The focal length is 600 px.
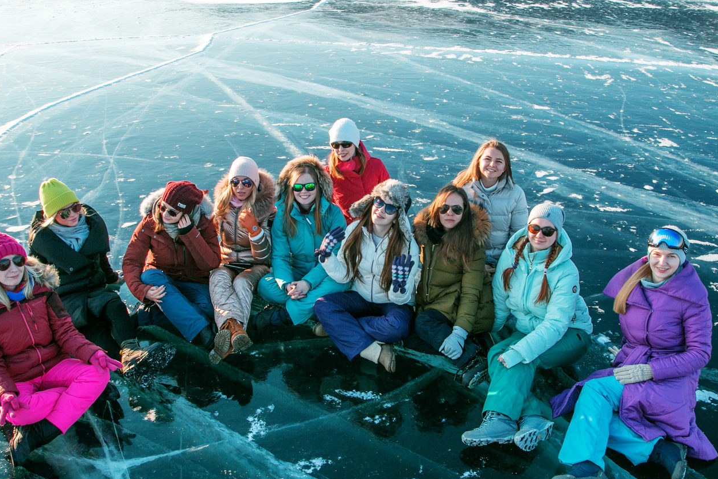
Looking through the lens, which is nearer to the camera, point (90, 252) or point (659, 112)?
point (90, 252)

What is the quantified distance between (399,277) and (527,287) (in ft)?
2.99

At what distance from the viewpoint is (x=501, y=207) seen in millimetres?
5053

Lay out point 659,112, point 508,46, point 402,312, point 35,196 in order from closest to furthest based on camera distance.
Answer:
point 402,312 → point 35,196 → point 659,112 → point 508,46

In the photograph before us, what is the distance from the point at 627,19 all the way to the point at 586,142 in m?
9.55

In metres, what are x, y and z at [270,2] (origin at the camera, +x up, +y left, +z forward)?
(7.16, 2.70, 18.34)

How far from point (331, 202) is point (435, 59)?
29.0ft

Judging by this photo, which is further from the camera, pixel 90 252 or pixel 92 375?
pixel 90 252

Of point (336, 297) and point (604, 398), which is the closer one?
point (604, 398)

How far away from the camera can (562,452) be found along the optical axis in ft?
11.3

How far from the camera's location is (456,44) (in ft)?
45.7

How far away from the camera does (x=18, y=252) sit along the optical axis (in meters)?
3.59

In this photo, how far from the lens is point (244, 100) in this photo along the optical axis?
1034cm

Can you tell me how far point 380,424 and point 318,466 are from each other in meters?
0.53

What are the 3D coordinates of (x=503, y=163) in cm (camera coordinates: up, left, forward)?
(61, -117, 489)

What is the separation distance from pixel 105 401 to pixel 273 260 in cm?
163

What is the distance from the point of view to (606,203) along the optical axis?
7089 mm

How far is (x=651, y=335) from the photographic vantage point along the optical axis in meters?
3.73

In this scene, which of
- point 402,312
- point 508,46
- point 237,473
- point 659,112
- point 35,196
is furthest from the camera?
point 508,46

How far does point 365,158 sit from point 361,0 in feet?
48.2

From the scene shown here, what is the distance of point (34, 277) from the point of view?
372 centimetres

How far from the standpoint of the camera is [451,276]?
4.50 meters

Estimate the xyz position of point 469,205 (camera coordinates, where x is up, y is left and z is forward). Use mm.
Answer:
(245, -813, 4422)
